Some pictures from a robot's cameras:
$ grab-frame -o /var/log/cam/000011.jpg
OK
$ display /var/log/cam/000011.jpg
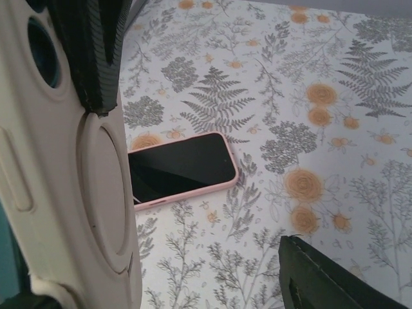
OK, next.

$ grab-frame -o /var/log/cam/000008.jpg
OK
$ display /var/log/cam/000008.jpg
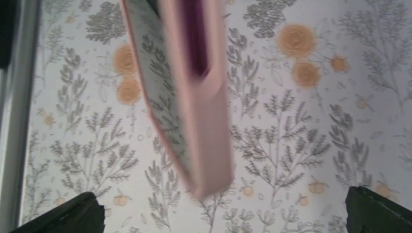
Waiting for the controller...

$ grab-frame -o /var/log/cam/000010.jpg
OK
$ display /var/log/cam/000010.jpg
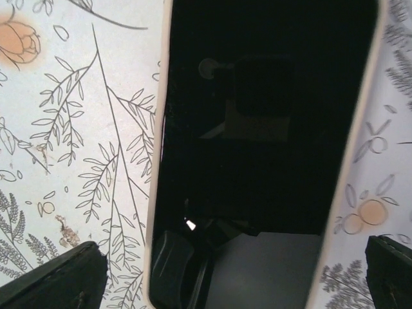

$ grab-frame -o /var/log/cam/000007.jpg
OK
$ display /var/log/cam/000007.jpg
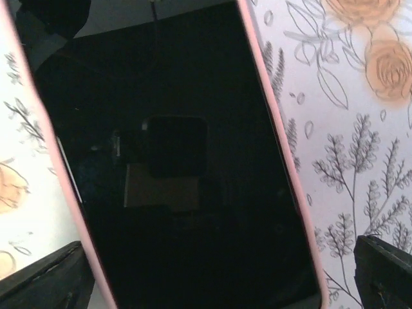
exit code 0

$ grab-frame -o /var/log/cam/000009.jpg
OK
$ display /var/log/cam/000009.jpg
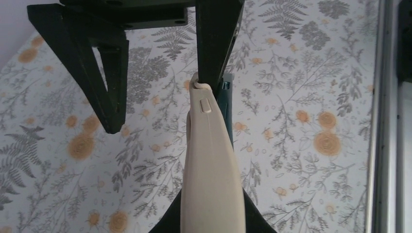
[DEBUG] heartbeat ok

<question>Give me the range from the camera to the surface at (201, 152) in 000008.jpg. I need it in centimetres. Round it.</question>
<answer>6 cm</answer>
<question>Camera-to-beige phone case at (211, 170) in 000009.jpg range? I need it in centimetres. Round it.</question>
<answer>6 cm</answer>
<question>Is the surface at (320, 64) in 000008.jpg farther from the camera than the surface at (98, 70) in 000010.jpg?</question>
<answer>Yes</answer>
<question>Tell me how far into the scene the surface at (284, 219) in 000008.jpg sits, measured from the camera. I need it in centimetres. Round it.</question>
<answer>25 cm</answer>
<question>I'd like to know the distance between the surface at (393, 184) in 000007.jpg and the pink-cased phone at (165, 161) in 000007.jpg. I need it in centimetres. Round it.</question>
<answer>10 cm</answer>
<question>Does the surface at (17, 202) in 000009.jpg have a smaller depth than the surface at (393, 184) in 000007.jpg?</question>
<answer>No</answer>
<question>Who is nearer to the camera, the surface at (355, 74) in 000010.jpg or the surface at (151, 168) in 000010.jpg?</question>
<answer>The surface at (355, 74) in 000010.jpg</answer>
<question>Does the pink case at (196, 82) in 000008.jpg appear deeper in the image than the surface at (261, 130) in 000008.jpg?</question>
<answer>No</answer>
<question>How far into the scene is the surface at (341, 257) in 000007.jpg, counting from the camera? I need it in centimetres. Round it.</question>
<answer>12 cm</answer>
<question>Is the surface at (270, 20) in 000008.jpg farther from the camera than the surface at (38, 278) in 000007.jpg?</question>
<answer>Yes</answer>
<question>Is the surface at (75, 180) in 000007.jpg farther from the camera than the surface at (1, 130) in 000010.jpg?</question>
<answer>No</answer>
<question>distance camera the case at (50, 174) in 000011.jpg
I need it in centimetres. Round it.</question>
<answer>6 cm</answer>
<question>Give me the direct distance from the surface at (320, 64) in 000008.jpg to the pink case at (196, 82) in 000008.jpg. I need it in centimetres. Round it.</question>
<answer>26 cm</answer>
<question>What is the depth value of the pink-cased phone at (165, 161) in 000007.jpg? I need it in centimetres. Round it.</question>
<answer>10 cm</answer>
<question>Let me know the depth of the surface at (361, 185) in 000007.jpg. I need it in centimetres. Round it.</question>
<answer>12 cm</answer>
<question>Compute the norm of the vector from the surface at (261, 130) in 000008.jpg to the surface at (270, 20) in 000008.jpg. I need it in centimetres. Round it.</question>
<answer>13 cm</answer>
